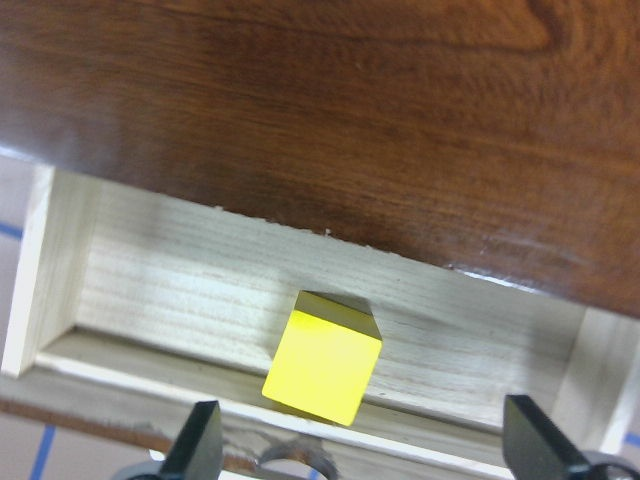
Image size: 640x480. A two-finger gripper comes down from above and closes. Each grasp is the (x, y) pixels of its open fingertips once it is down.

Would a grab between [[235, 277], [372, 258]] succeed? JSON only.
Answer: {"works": false, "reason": "misses"}

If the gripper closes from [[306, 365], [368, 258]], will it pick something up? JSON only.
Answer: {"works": false, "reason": "finger_hits_object"}

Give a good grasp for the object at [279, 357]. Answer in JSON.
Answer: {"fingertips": [[264, 328], [381, 371]]}

